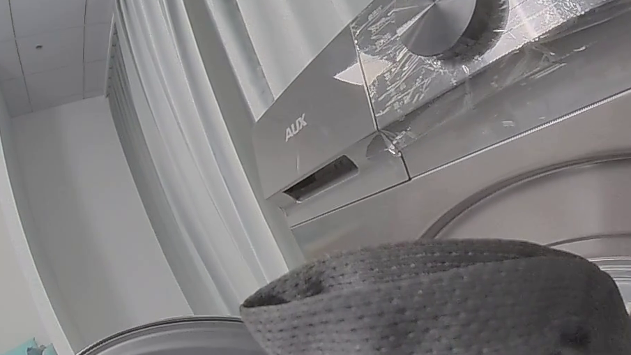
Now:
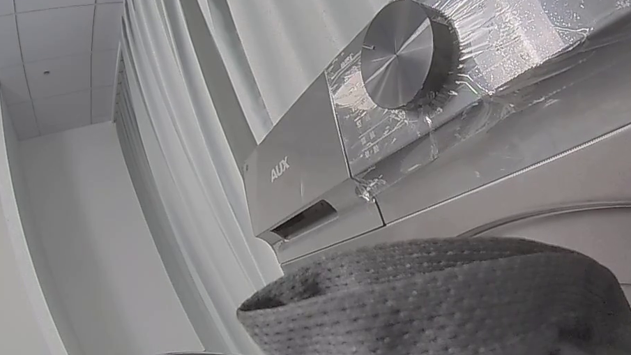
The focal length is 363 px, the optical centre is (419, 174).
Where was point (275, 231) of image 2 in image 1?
[287, 193]
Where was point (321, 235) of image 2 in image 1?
[337, 194]
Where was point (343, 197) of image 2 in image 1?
[366, 152]
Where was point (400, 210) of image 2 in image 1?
[427, 163]
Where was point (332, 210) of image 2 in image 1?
[352, 167]
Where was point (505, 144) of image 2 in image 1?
[542, 92]
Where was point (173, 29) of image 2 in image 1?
[169, 0]
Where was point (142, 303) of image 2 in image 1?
[136, 278]
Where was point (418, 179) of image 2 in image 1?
[449, 130]
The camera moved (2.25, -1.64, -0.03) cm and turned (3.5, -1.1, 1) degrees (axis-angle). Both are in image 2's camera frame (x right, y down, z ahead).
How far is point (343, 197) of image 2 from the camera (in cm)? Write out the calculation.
In image 1: (366, 152)
Lens distortion: small
Corrected for the turn = (366, 152) rotated by (-3.5, 1.1, -1) degrees = (373, 175)
Parallax in x = 373 - 343 = 30 px
Pixels from centre = 373 - 419 = -46 px
Depth = (focal length * move right - pixels from centre * move ahead) / parallax = (363 * 2.25 - (-46) * (-0.03)) / 30 = (816.75 - 1.38) / 30 = 815.37 / 30 = 27.2 cm
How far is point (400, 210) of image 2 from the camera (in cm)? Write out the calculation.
In image 1: (427, 163)
Lens distortion: small
Corrected for the turn = (427, 163) rotated by (-3.5, 1.1, -1) degrees = (434, 185)
Parallax in x = 434 - 400 = 34 px
Pixels from centre = 434 - 419 = 15 px
Depth = (focal length * move right - pixels from centre * move ahead) / parallax = (363 * 2.25 - 15 * (-0.03)) / 34 = (816.75 - (-0.45)) / 34 = 817.2 / 34 = 24.0 cm
